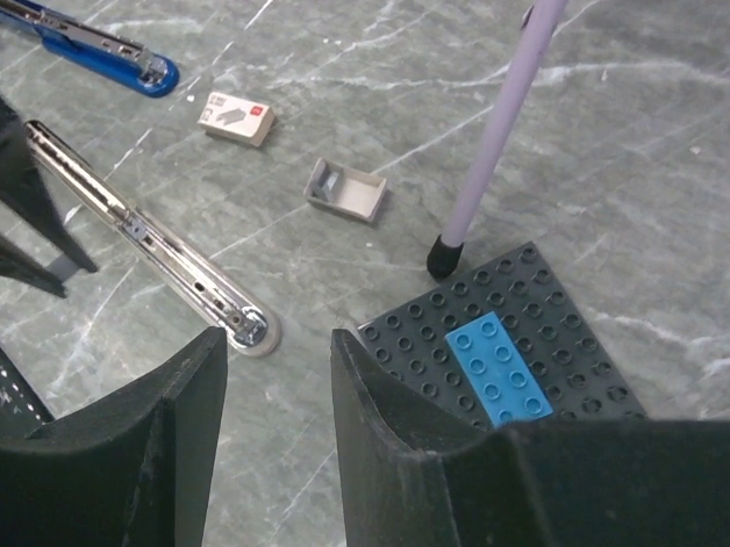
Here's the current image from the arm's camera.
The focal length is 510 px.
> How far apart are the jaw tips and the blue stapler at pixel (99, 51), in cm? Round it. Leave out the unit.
40
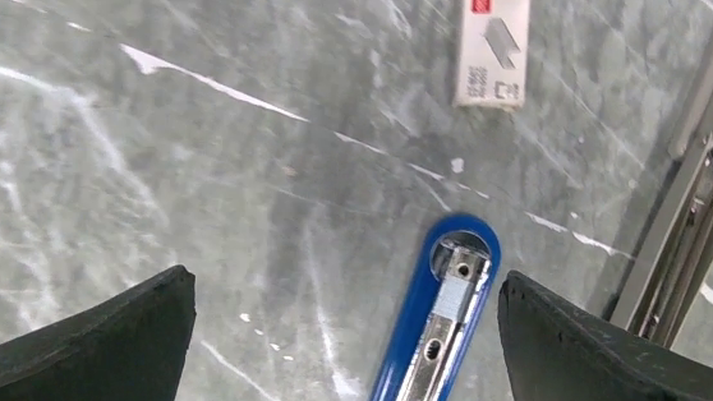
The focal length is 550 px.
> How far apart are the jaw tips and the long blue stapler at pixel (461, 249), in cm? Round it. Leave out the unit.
11
